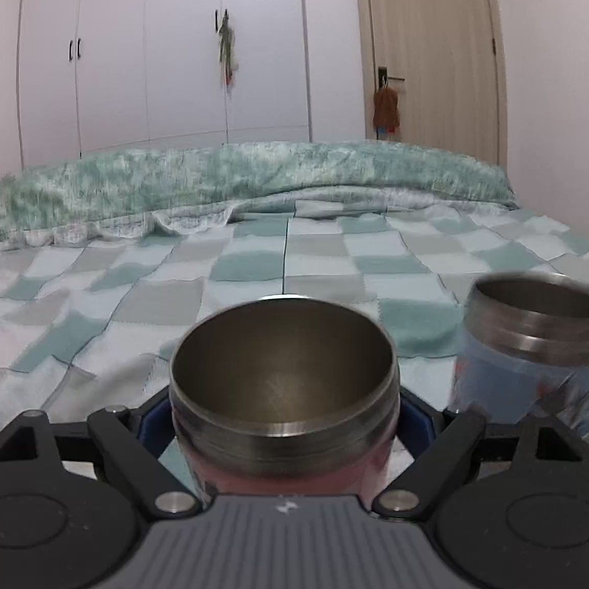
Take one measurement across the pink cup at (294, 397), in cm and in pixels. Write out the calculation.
True span ≈ 6.8 cm
Opposite edges: (169, 396), (400, 399)
Span in pixels = sqrt((400 - 169)^2 + (399 - 396)^2) = 231 px
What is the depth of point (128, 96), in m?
1.74
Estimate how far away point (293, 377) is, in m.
0.15
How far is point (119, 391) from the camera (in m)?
0.26
